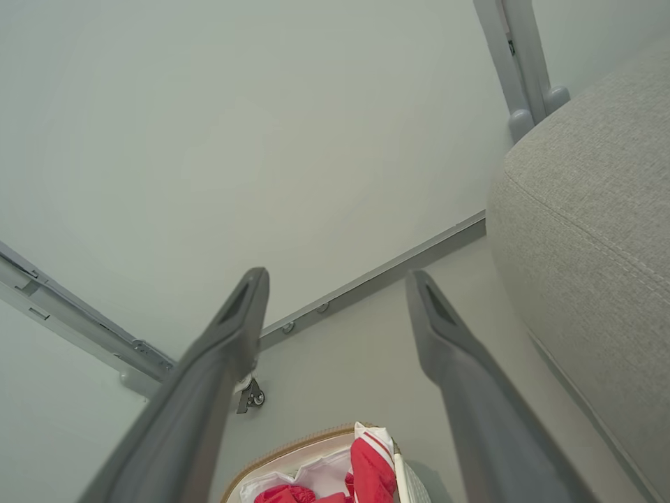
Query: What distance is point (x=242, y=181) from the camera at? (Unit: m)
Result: 0.639 metres
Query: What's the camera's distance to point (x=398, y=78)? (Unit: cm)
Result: 56.8 centimetres
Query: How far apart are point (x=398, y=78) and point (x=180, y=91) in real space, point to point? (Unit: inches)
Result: 14.1 inches
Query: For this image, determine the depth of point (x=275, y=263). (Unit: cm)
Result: 74.7 centimetres
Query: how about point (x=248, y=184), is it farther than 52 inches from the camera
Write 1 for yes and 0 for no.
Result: 0
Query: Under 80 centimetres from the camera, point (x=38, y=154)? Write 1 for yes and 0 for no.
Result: 1
